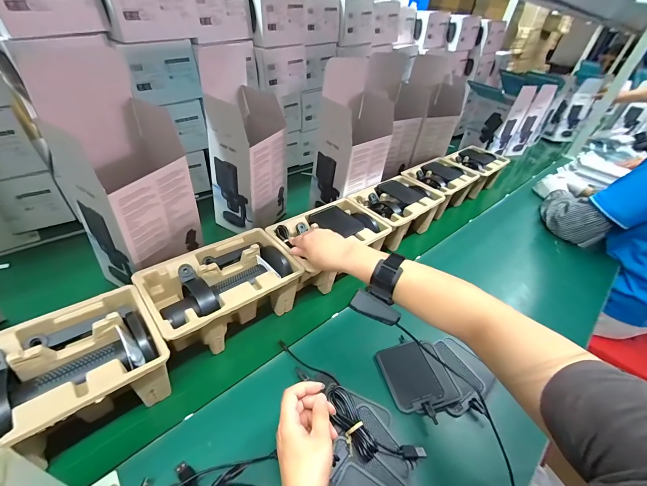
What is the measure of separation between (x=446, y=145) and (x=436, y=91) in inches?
6.92

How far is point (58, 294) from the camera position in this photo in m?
0.648

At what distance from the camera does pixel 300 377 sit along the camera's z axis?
44.9 centimetres

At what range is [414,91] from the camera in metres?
0.871

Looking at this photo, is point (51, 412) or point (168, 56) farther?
point (168, 56)

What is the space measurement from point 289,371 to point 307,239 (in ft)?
0.676

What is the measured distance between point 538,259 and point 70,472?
108.2cm

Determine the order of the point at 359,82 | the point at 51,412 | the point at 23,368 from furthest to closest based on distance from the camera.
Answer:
the point at 359,82 → the point at 23,368 → the point at 51,412

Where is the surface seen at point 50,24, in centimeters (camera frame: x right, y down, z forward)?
(-43.6, -34.9, 47.5)

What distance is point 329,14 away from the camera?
2.744ft

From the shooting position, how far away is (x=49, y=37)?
1.571 feet

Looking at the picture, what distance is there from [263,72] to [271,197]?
326mm

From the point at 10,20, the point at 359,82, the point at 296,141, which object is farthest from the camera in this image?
the point at 296,141

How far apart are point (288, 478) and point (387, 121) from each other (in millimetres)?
700

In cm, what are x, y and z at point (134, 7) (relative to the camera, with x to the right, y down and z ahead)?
(-33.4, -41.5, 52.5)

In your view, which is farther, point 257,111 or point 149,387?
point 257,111

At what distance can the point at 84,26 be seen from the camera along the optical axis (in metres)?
0.509

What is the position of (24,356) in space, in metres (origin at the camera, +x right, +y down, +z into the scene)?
(-0.341, 0.129, 0.338)

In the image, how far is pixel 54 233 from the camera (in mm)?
634

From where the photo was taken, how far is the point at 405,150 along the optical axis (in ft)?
3.033

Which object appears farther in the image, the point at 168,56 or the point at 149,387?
the point at 168,56

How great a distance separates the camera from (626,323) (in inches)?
31.69

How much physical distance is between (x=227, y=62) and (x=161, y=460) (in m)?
0.660
